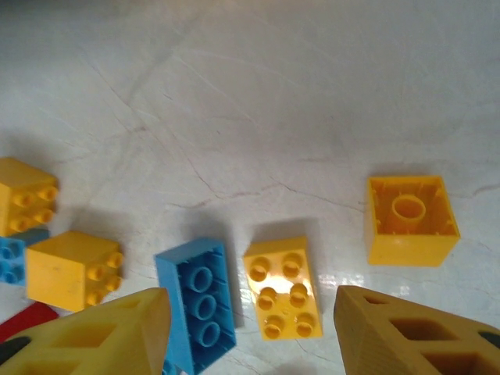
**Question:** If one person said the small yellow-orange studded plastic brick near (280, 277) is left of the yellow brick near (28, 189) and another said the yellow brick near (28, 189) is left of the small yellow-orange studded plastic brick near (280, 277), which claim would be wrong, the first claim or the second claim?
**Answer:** The first claim

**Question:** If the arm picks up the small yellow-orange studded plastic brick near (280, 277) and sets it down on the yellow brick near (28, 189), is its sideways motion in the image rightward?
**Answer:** No

